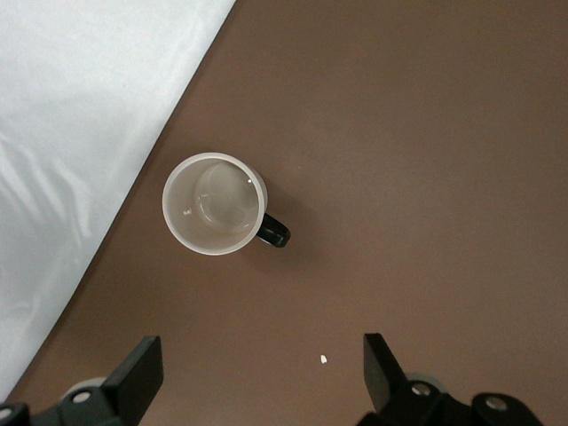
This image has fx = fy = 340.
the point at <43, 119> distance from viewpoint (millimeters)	395
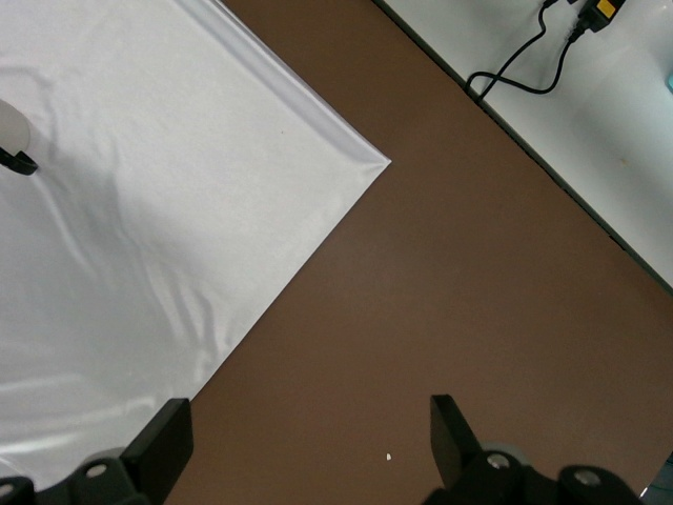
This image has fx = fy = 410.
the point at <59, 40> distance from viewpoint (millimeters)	537
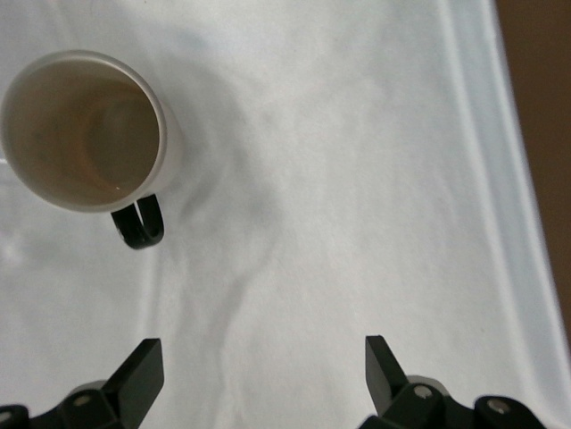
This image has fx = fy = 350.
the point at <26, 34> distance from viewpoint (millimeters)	268
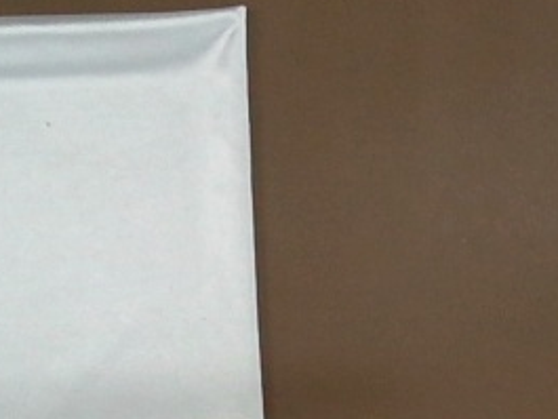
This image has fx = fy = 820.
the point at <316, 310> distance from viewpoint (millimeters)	607
